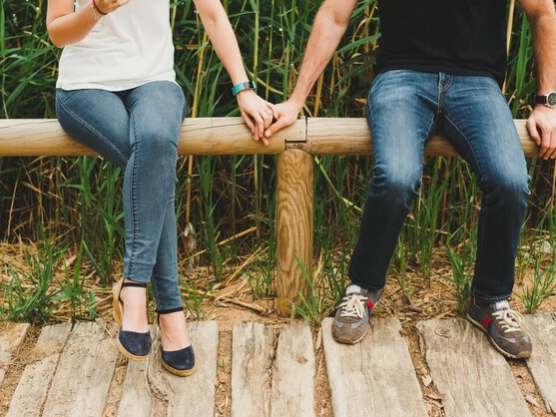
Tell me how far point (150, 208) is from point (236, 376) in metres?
0.52

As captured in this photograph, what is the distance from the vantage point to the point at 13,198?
9.60 feet

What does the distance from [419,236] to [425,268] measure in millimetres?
159

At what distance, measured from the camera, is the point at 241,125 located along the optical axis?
2.26 m

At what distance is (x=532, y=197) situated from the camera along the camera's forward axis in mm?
3064

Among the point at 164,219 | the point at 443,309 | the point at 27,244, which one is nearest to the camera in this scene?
the point at 164,219

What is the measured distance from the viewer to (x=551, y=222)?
9.01 feet

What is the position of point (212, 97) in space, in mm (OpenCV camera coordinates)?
(-215, -362, 2577)

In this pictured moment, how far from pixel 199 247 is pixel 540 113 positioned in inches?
51.7

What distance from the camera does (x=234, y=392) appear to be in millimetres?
2066

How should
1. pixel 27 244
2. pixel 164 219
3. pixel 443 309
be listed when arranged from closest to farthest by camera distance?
pixel 164 219, pixel 443 309, pixel 27 244

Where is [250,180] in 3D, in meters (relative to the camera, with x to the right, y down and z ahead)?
(-0.10, -0.11, 2.97)

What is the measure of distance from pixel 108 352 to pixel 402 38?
125 cm

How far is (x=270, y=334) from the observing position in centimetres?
231

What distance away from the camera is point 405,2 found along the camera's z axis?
2.34m

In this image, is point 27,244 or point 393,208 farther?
point 27,244

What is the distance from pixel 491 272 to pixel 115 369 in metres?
1.08

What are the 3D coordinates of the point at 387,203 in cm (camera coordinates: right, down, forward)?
(29, -1, 209)

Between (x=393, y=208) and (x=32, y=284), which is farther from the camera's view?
(x=32, y=284)

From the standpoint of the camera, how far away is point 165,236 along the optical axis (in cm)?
207

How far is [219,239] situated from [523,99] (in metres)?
1.24

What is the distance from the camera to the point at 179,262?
289cm
